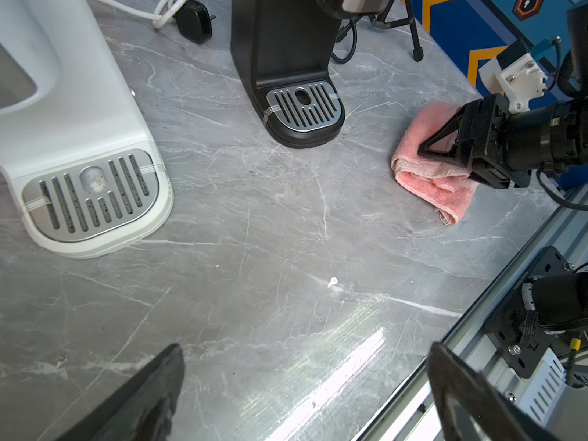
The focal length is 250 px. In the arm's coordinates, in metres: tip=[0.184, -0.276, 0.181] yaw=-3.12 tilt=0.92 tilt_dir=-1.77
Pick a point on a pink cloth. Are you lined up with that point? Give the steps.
Pink cloth: at (443, 187)
Going straight down, the gripper lands at: (258, 342)
Offset right in the picture ≈ 0.232 m
Offset up in the picture ≈ 0.180 m
Picture right, in the arm's axes = (cos(yaw), sin(yaw)) = (cos(-3.12), sin(-3.12)) = (-1.000, -0.022)
Picture up, in the arm's axes = (-sin(yaw), cos(yaw)) = (0.022, -1.000)
Move = offset right · picture right + offset up · picture up = 0.232 · (-1.000, -0.022) + 0.180 · (0.022, -1.000) = (-0.228, -0.185) m
Goal = tip + move = (0.184, -0.276) + (-0.228, -0.185) = (-0.044, -0.461) m
Length of the move = √((-0.228)² + (-0.185)²) = 0.294 m
Lined up (within 0.02 m)? 0.294 ≥ 0.02, so no
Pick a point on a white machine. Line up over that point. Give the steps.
White machine: at (77, 134)
Going straight down, the gripper lands at: (258, 342)
Offset right in the picture ≈ -0.177 m
Offset up in the picture ≈ 0.158 m
Picture right, in the arm's axes = (cos(yaw), sin(yaw)) = (cos(-3.12), sin(-3.12)) = (-1.000, -0.022)
Picture up, in the arm's axes = (-sin(yaw), cos(yaw)) = (0.022, -1.000)
Move = offset right · picture right + offset up · picture up = -0.177 · (-1.000, -0.022) + 0.158 · (0.022, -1.000) = (0.180, -0.154) m
Goal = tip + move = (0.184, -0.276) + (0.180, -0.154) = (0.364, -0.430) m
Length of the move = √(0.180² + (-0.154)²) = 0.237 m
Already lined up (within 0.02 m)? 0.237 ≥ 0.02, so no
